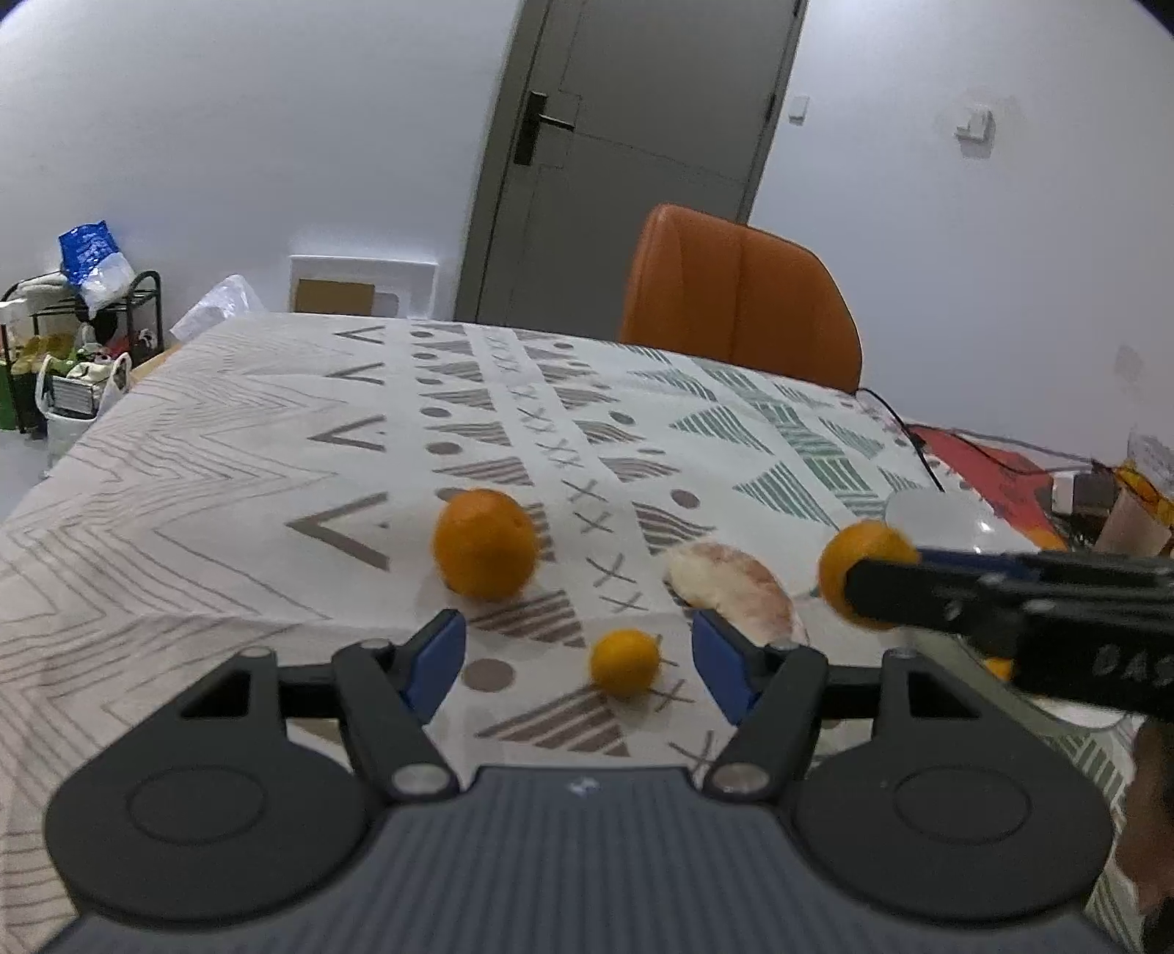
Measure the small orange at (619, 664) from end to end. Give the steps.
Actual span ≈ 2.4 cm
Opposite edges: (588, 664), (660, 664)
Span in pixels = 660 - 588 = 72 px
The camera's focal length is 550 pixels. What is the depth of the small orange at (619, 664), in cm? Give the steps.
Depth = focal length * actual span / span in pixels = 550 * 2.4 / 72 = 18.3 cm
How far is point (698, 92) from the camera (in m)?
1.35
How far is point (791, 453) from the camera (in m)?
0.39
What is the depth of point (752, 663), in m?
0.10
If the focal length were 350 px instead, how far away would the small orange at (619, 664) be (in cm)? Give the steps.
Depth = focal length * actual span / span in pixels = 350 * 2.4 / 72 = 11.7 cm
